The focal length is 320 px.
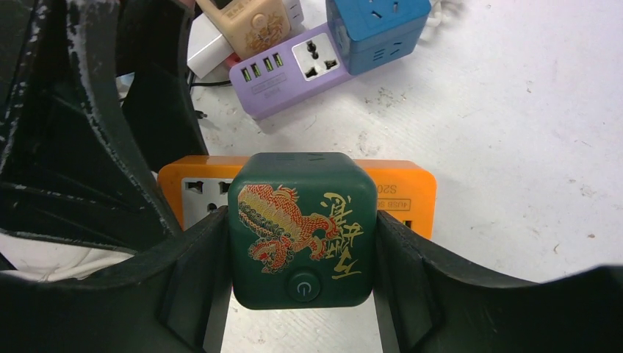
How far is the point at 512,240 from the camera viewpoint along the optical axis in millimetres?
262

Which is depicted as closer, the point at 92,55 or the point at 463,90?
the point at 92,55

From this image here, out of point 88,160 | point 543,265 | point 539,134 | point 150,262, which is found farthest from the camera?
point 539,134

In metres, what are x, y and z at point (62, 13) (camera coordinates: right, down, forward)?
(-0.077, -0.050, 0.098)

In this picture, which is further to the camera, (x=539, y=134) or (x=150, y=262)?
(x=539, y=134)

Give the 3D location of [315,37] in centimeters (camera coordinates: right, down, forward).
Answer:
(0.6, -12.2, 28.2)

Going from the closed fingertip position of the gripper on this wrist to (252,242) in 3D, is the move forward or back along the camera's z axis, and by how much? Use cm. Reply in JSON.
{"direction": "back", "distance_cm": 3.4}

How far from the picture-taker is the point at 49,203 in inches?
5.25

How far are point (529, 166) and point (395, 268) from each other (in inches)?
9.30

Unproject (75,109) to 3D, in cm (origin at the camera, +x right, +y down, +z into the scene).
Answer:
(-8.8, -2.5, 11.9)

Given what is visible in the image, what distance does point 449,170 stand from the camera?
28.0 centimetres

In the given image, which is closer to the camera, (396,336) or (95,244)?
(396,336)

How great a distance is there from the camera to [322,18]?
328mm

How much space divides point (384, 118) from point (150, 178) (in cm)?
21.9

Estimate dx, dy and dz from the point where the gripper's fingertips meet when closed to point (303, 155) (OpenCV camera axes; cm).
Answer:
(0.0, -2.8, 0.3)

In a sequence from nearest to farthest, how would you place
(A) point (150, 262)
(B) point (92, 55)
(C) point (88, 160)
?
(A) point (150, 262) → (B) point (92, 55) → (C) point (88, 160)

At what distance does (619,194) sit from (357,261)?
27.4cm

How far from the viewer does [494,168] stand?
0.904 ft

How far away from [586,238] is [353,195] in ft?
0.836

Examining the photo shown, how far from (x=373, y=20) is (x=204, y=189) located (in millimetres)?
157

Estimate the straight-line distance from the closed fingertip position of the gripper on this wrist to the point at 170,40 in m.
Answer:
0.125

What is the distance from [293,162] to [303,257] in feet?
0.131

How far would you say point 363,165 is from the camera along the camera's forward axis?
0.189 meters

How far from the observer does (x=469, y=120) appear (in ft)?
0.939

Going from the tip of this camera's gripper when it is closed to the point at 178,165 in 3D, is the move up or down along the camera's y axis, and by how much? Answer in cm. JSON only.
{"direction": "up", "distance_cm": 2.4}

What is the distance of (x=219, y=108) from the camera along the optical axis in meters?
0.326

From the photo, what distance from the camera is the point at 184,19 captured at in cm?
17.7
